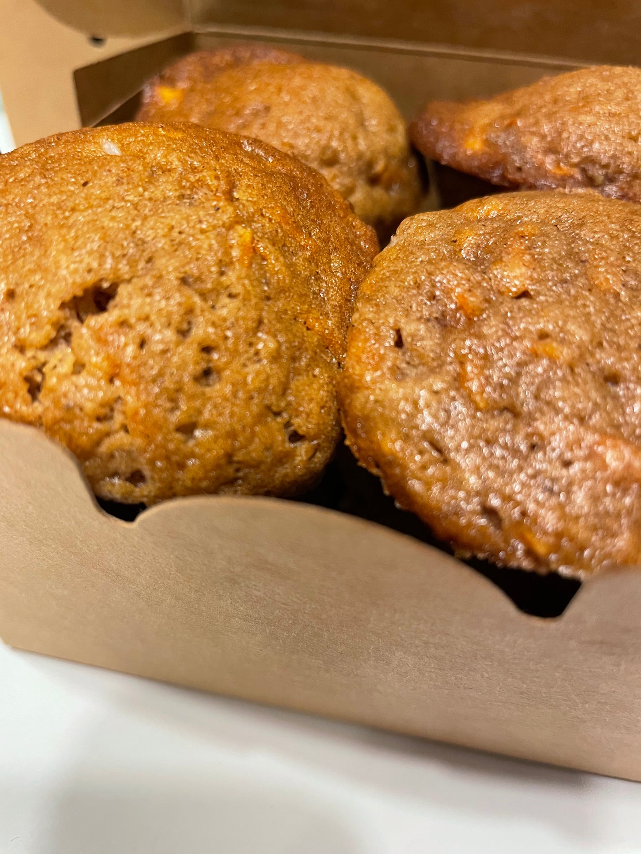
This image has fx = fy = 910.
the baked good in box at 302,122 depth estimate (meters) = 0.221
the baked good in box at 302,122 tip-to-tip length (meters) = 0.070
